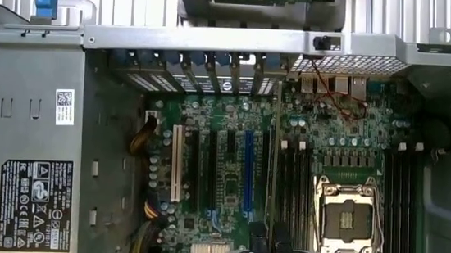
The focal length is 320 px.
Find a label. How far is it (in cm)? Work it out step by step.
Location: (35, 187)
Edges: (33, 251), (37, 161)
Size in the image = √((37 − 33)² + (251 − 161)²) = 90 px
True size ≈ 6.3 cm
Depth = focal length × true size / size in the image = 320 × 6.3 / 90 = 22.4 cm
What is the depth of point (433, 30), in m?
0.404
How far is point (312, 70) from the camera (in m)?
0.341
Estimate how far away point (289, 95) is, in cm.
37.8
